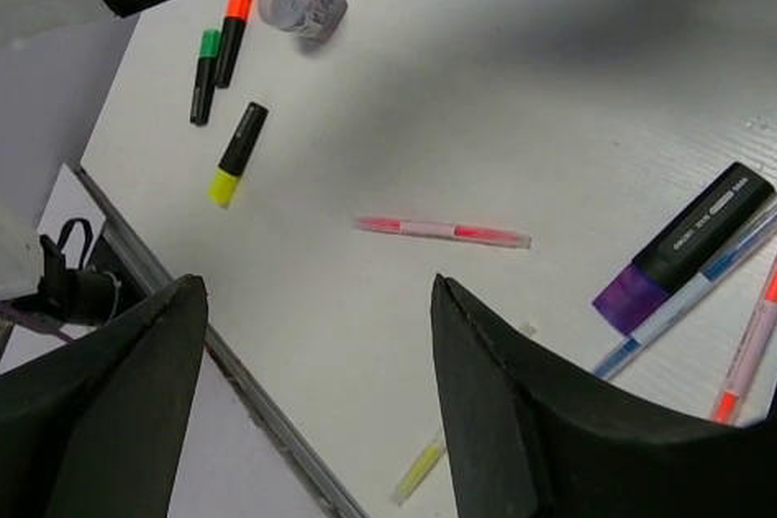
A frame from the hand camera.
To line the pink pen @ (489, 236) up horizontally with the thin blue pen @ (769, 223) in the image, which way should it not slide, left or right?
Left
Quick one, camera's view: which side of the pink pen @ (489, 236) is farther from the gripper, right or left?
Right
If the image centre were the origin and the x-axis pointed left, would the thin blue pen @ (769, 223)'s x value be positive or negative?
Negative
